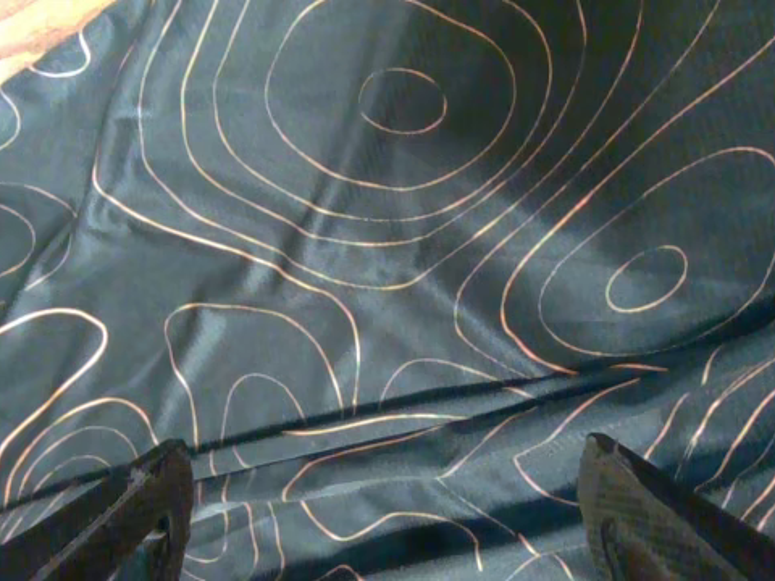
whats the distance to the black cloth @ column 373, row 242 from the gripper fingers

4.0 in

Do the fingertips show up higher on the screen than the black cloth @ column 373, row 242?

no

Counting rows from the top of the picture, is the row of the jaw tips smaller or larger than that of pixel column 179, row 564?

smaller

